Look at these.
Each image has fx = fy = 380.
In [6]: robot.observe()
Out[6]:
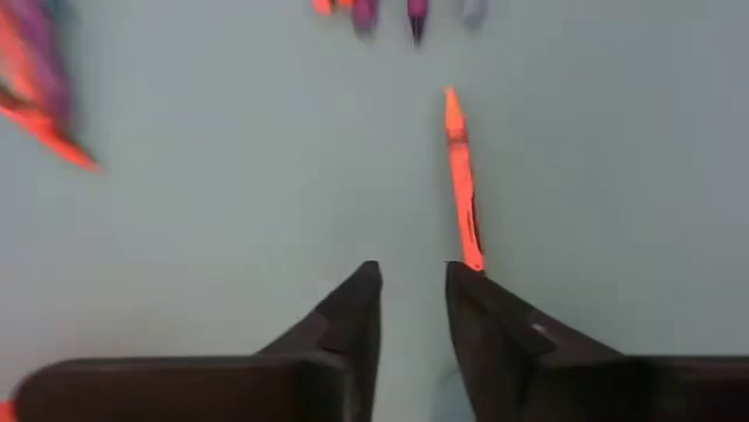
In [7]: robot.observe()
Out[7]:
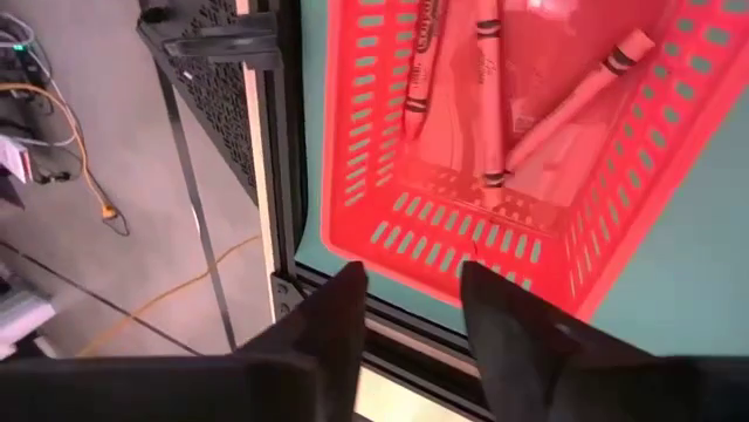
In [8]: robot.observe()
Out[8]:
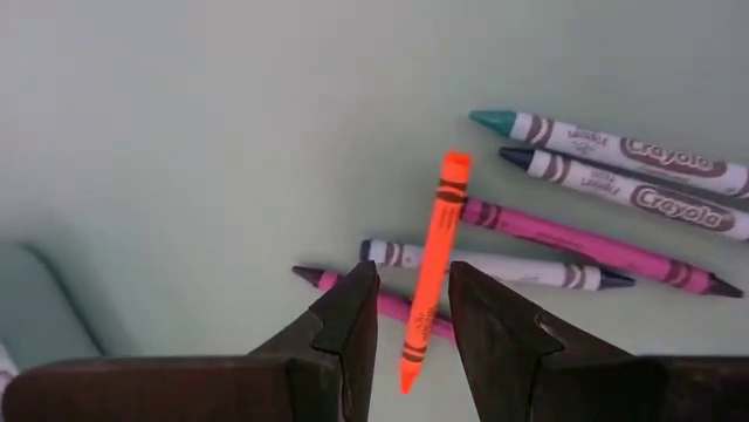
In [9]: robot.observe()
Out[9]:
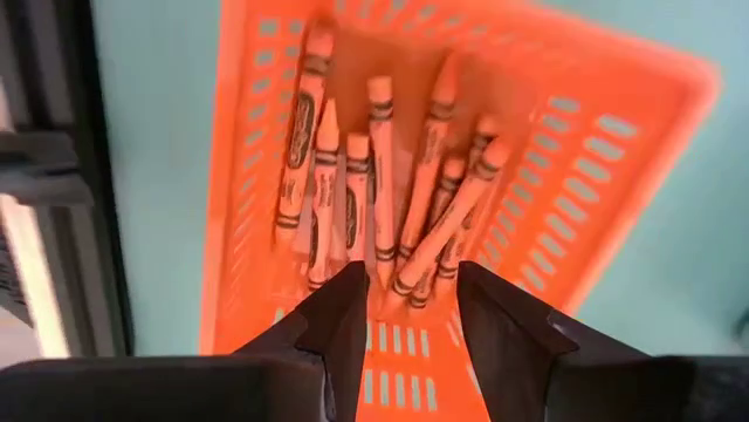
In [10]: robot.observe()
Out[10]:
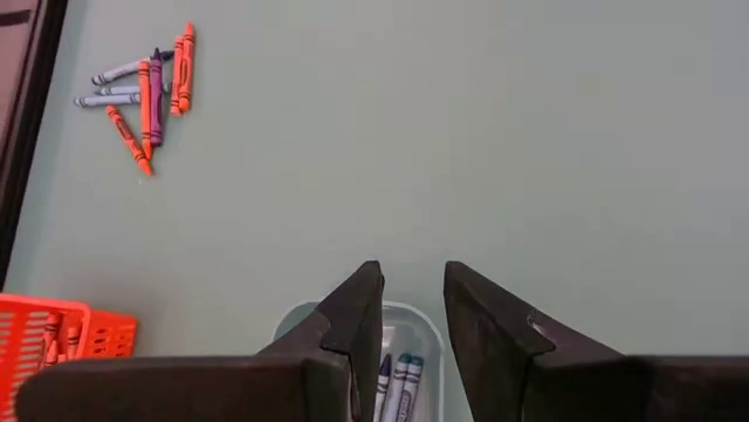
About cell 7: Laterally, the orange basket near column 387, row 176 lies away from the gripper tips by 0.2in to the left.
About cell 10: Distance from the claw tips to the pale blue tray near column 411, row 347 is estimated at 6.6in.
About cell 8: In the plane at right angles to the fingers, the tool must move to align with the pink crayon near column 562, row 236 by 2.0in to the right and 0.2in up.
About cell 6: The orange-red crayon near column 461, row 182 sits 2.7in from the gripper's fingertips.
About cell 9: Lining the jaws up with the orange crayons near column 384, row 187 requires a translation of 0.3in to the left and 0.6in up.
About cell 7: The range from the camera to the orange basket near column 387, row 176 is 8.1in.
